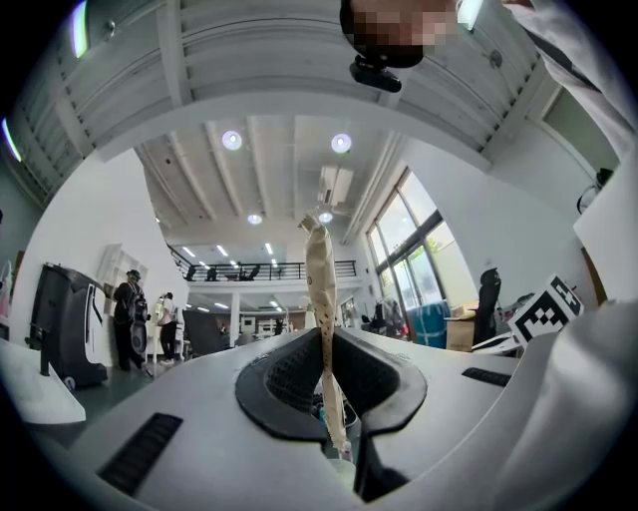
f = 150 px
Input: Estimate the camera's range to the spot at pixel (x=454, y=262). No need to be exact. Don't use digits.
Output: two hundred fifty-one centimetres
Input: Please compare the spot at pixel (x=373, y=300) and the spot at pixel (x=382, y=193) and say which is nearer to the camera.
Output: the spot at pixel (x=382, y=193)
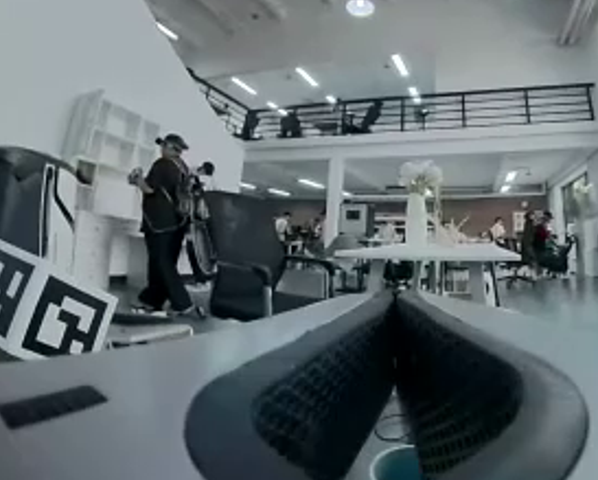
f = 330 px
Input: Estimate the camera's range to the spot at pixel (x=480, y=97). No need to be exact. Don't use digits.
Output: four hundred ninety centimetres
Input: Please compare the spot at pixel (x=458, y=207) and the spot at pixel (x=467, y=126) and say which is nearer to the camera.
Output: the spot at pixel (x=467, y=126)
